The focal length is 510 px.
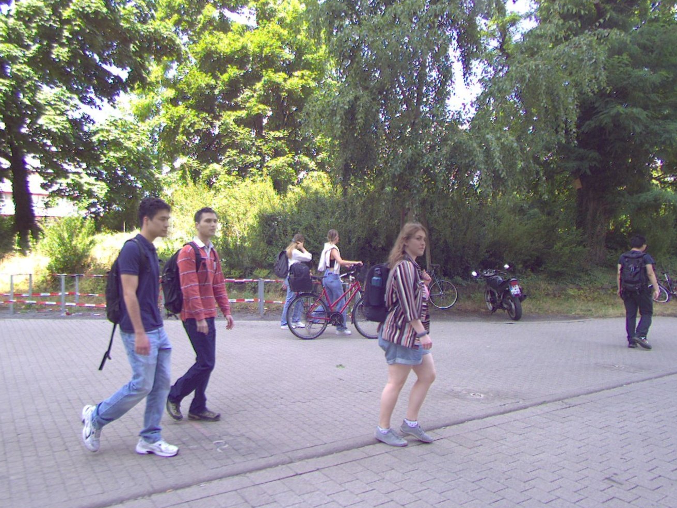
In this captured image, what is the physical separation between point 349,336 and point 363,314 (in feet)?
13.9

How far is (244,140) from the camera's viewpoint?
21543 mm

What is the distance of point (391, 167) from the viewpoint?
998 cm

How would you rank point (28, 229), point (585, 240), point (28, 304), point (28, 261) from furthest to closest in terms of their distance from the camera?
1. point (585, 240)
2. point (28, 229)
3. point (28, 261)
4. point (28, 304)

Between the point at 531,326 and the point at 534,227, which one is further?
the point at 534,227

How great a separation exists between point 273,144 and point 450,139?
529 inches

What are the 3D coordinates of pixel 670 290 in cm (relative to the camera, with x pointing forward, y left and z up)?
(1694, -1011, -109)

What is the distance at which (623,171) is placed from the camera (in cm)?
1745

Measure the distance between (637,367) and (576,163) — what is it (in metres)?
9.92

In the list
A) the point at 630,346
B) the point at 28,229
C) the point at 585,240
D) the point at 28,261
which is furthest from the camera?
the point at 585,240

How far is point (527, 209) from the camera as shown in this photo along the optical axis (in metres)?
16.3

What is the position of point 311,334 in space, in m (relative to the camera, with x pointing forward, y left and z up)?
(8.17, 0.46, -1.25)

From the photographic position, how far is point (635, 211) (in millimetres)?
16784

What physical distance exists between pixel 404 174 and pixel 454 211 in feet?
16.8

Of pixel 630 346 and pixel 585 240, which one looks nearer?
pixel 630 346

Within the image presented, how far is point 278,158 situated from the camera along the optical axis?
20.7 metres

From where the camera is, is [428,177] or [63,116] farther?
[63,116]

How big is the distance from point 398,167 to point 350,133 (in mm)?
1151

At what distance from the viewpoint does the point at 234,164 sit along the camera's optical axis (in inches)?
955

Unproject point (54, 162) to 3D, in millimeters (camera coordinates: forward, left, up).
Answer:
(14179, 8411, 2597)

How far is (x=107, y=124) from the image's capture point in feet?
47.0

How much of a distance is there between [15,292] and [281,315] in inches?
271

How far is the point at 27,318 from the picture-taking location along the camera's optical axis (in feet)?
27.7
